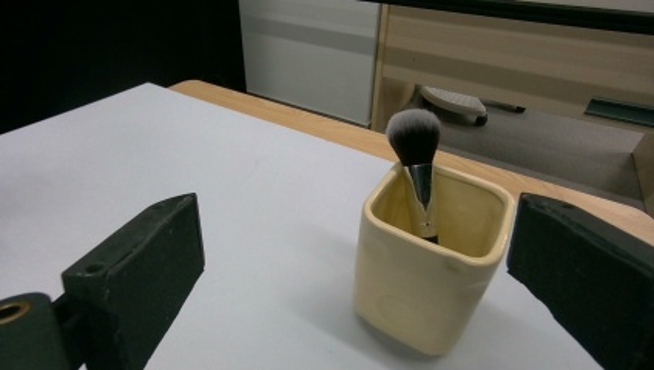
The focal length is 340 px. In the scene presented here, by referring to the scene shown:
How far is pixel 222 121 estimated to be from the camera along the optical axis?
0.518 meters

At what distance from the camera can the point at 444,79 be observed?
134.7cm

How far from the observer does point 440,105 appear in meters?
1.795

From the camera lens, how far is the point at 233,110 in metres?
0.591

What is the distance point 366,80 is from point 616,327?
60.70 inches

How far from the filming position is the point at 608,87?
107.4 centimetres

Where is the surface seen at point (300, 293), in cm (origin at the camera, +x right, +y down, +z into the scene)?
(-2.2, 9.0, 27.8)

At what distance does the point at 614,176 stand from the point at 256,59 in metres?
1.760

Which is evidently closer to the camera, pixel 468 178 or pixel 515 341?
pixel 468 178

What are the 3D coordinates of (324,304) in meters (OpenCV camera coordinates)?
(-0.001, 0.096, 0.269)

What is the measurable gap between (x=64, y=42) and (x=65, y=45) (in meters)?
0.011

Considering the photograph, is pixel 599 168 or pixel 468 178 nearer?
pixel 468 178

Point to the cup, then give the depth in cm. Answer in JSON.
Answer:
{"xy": [428, 290], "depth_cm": 19.1}

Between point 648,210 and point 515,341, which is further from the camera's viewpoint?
point 648,210

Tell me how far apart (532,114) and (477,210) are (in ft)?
6.530

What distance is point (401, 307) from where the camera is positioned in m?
0.212

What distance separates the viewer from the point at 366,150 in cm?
48.9

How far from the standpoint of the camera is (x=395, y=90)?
66.59 inches
